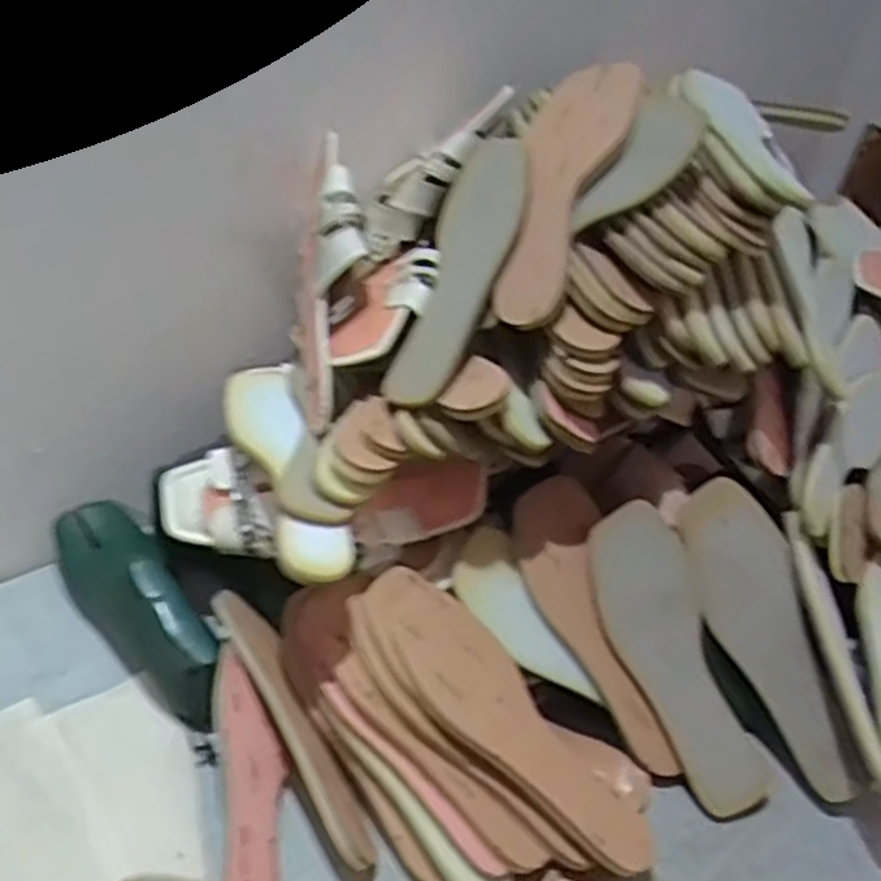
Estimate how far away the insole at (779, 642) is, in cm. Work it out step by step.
Edges: (721, 476), (824, 801)
Actual size ≈ 27.7 cm
Size in pixels = √((824 − 721)² + (801 − 476)²) = 341 px
Focal length ≈ 830 px
Distance from the camera = focal length × actual size / size in pixels = 830 × 27.7 / 341 = 67.4 cm
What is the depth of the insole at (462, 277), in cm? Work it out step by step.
Edges: (512, 138), (408, 407)
Actual size ≈ 22.2 cm
Size in pixels = √((512 − 408)² + (407 − 138)²) = 288 px
Distance from the camera = focal length × actual size / size in pixels = 830 × 22.2 / 288 = 64.0 cm
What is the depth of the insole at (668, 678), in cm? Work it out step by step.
Edges: (613, 512), (732, 818)
Actual size ≈ 25.8 cm
Size in pixels = √((732 − 613)² + (818 − 512)²) = 328 px
Distance from the camera = focal length × actual size / size in pixels = 830 × 25.8 / 328 = 65.3 cm
